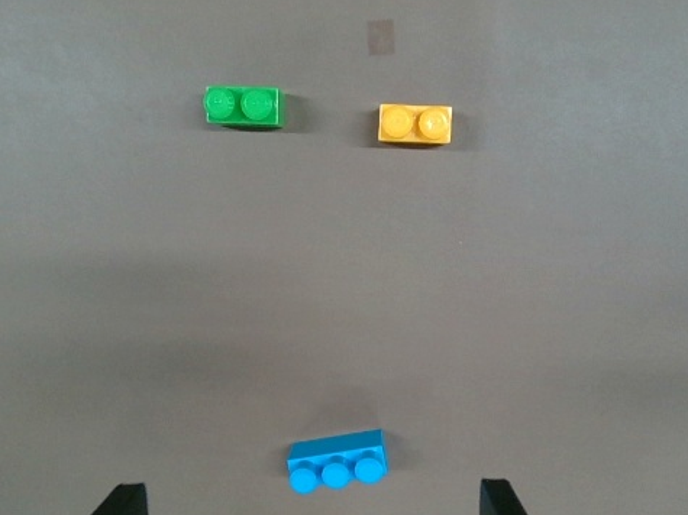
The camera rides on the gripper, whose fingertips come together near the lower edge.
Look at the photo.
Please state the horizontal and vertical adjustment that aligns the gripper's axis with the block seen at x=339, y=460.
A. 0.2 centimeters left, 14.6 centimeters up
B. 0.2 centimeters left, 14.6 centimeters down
B
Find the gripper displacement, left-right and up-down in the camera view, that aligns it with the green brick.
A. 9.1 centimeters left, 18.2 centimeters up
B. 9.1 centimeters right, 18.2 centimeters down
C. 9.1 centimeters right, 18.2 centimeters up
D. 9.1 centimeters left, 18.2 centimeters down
A
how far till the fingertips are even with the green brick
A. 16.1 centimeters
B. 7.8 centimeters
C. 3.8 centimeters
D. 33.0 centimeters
D
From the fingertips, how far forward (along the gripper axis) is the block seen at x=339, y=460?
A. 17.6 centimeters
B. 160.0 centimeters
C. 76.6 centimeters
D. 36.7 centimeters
D
